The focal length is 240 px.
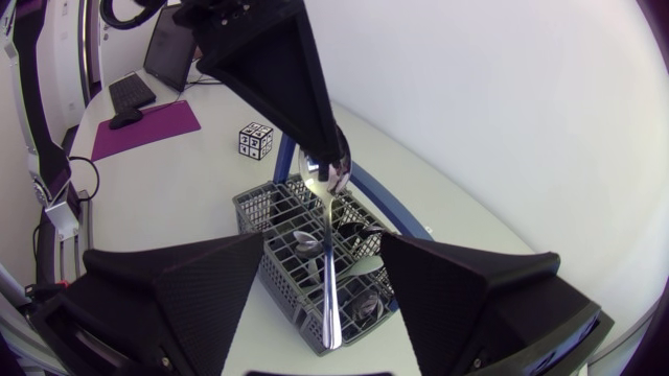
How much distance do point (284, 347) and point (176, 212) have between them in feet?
0.977

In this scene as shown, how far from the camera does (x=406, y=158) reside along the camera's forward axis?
0.710 meters

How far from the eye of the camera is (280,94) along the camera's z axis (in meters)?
0.106

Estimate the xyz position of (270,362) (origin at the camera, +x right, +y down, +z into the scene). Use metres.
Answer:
(-0.070, 0.238, 0.228)

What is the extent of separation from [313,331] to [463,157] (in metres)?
0.642

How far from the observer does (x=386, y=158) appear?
0.682m

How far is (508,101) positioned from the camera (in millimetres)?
480

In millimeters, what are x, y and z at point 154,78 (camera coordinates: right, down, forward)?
(-824, -470, 859)

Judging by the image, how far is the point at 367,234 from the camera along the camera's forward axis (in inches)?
10.17

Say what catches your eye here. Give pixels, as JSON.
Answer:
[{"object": "long silver spoon", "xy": [331, 282]}]

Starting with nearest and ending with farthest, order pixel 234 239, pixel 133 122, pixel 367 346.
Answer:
pixel 234 239 < pixel 367 346 < pixel 133 122

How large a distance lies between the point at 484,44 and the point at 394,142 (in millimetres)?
445

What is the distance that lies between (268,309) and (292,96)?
295 mm

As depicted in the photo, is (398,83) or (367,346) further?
(398,83)

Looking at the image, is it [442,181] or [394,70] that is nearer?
[442,181]

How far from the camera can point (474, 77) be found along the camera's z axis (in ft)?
1.750

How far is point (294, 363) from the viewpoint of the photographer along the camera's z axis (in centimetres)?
23.3

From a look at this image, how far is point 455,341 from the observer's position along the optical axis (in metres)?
0.043
